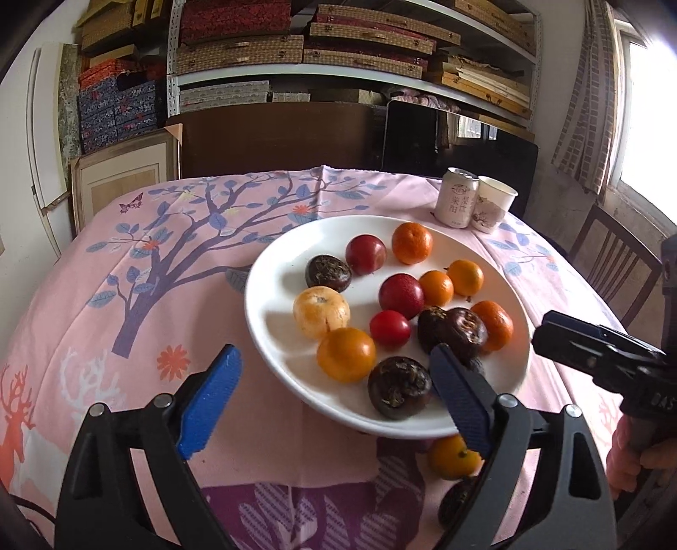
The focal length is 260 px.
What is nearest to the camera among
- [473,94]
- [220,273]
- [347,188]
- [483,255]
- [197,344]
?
[197,344]

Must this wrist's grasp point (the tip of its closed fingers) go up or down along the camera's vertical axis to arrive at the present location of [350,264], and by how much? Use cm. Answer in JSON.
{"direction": "up", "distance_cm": 4.9}

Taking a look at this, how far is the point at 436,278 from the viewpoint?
0.721ft

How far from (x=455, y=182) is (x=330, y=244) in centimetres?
22.8

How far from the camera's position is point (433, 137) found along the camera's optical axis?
0.957 meters

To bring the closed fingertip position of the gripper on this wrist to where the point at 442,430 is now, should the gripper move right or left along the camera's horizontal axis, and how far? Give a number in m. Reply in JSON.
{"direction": "right", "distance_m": 0.059}

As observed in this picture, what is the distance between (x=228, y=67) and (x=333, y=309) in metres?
1.097

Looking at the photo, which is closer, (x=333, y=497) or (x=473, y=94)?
(x=333, y=497)

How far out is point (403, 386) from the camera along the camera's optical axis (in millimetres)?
140

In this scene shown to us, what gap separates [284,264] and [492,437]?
22.2 cm

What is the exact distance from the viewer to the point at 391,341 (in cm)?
18.3

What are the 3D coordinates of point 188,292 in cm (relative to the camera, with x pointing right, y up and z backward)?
(-14.6, -1.3, -23.0)

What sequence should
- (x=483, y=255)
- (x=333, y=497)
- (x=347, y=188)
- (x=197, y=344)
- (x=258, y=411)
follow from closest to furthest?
(x=333, y=497) → (x=258, y=411) → (x=197, y=344) → (x=483, y=255) → (x=347, y=188)

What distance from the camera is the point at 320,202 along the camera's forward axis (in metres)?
0.400

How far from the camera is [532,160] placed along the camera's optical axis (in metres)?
1.031

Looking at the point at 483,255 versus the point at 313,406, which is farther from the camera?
the point at 483,255

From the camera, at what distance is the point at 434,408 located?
151 millimetres

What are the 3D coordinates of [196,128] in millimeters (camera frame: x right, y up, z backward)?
(-575, 620, -836)

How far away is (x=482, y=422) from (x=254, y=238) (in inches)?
12.12

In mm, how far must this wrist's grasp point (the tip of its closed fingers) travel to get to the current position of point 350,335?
31

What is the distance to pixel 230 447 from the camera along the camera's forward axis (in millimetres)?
131

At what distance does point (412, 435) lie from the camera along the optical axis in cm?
11.6

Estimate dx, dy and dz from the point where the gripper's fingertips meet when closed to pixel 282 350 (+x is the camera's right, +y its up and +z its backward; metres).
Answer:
(-0.037, -0.015, -0.045)

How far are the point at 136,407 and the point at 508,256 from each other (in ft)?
1.557

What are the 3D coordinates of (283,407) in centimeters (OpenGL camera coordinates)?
(-3.5, -8.7, -15.9)

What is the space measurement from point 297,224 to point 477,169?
114.3cm

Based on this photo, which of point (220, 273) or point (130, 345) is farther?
point (220, 273)
